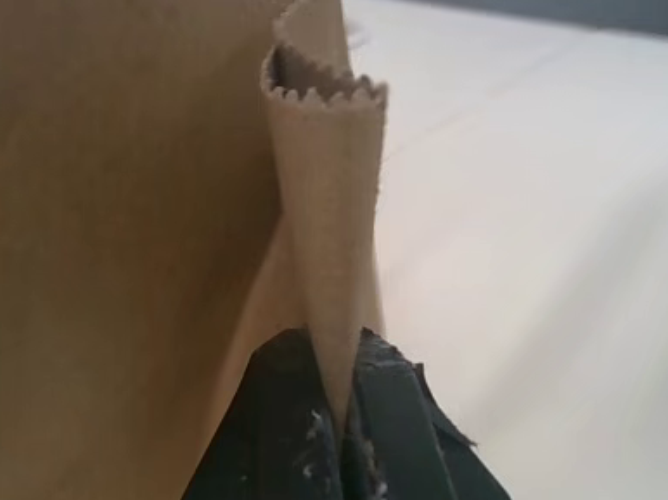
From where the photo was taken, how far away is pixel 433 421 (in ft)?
0.22

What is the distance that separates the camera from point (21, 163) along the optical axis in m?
0.07

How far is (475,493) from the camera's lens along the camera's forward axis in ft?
0.20

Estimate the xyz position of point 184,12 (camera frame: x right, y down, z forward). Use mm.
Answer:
(-16, -26, 76)

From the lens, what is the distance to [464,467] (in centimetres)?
6.4

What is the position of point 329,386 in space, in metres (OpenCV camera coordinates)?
(-0.001, 0.014, 0.069)

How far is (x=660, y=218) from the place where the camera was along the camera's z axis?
360 mm

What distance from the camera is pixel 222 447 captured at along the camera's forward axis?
6.4cm

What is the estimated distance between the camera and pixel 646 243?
13.39 inches

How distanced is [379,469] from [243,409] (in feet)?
0.05

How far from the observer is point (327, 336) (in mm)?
73

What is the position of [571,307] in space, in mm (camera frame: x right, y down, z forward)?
(99, 25, 298)

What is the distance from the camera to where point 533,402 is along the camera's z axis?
249 mm
